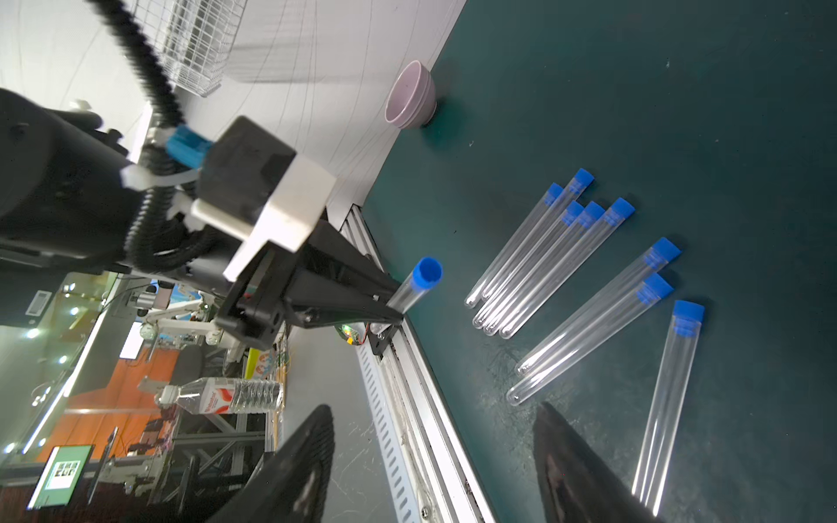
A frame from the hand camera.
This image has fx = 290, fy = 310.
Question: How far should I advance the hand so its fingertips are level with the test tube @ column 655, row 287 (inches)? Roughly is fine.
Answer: The fingertips would draw even with the test tube @ column 655, row 287 after a forward move of 5 inches.

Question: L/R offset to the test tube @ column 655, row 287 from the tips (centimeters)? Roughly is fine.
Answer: Measured left/right from the fingertips, the test tube @ column 655, row 287 sits 16 centimeters right.

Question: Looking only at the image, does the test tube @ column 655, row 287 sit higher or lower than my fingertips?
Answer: The test tube @ column 655, row 287 is higher in the image.

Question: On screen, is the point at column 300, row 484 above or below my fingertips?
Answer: The point at column 300, row 484 appears below the fingertips in the picture.

